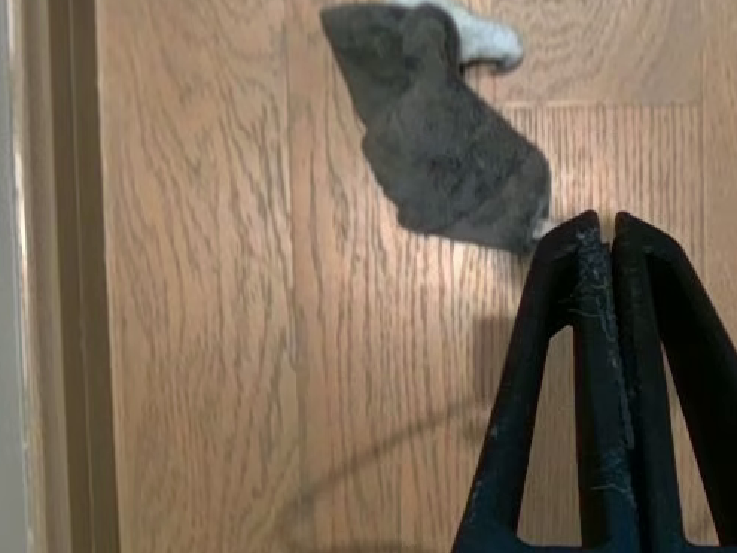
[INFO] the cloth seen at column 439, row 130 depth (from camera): 53 cm.
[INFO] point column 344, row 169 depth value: 61 cm.
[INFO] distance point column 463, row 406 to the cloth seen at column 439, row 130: 18 cm.
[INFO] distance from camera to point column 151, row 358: 63 cm.
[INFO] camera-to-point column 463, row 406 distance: 61 cm.
